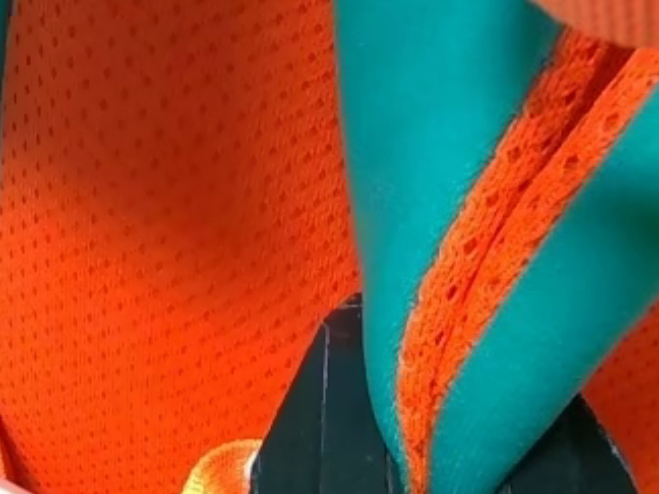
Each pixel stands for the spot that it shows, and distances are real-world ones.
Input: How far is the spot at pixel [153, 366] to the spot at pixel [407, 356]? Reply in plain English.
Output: 0.068 metres
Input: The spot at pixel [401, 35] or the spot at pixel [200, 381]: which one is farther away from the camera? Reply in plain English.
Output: The spot at pixel [200, 381], by depth.
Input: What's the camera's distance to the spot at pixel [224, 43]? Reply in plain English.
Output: Depth: 0.114 metres.
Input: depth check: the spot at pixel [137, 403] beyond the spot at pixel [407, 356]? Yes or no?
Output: Yes
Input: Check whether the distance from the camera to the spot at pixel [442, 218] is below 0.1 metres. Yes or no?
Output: Yes
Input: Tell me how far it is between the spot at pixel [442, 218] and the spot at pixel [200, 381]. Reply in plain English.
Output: ~0.072 metres
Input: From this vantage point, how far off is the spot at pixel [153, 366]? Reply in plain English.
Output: Somewhere near 0.139 metres.
